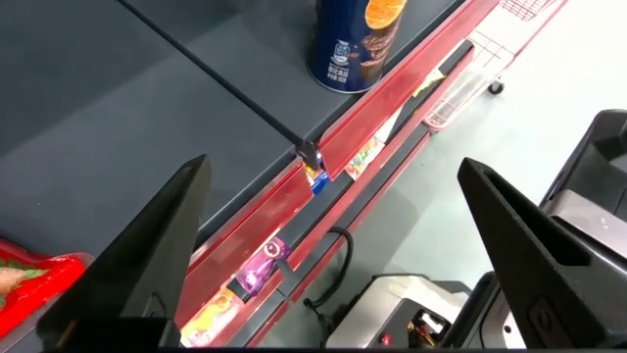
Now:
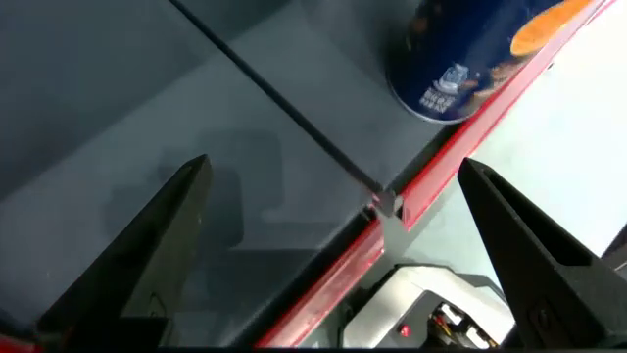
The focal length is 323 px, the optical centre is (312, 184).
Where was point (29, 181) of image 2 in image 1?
[26, 142]
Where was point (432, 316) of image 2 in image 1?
[413, 325]
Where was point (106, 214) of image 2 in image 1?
[85, 162]
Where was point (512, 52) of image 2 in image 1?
[369, 26]
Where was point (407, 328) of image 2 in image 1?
[388, 337]
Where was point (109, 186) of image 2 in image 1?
[88, 143]
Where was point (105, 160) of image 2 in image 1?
[85, 126]
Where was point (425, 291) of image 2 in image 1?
[403, 299]
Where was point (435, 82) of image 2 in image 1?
[332, 58]
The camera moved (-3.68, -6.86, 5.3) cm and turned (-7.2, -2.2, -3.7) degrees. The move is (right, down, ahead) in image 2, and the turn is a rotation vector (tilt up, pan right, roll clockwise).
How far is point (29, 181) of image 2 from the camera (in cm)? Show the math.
Match in image 1: (26, 142)
Lens distortion: small
Without the rotation = (26, 142) rotated by (7.2, 2.2, 3.7) degrees = (44, 84)
Parallax in y = 84 - 181 = -97 px
Pixels from centre = 84 - 184 = -100 px
Depth = (focal length * move down - pixels from centre * move ahead) / parallax = (323 * (-6.86) - (-100) * 5.3) / (-97) = (-2215.78 - (-530)) / (-97) = -1685.78 / (-97) = 17.4 cm
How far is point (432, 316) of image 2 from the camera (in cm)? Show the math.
Match in image 1: (413, 325)
Lens distortion: small
Without the rotation = (413, 325) rotated by (7.2, 2.2, 3.7) degrees = (414, 287)
Parallax in y = 287 - 316 = -29 px
Pixels from centre = 287 - 184 = 103 px
Depth = (focal length * move down - pixels from centre * move ahead) / parallax = (323 * (-6.86) - 103 * 5.3) / (-29) = (-2215.78 - 545.9) / (-29) = -2761.68 / (-29) = 95.2 cm
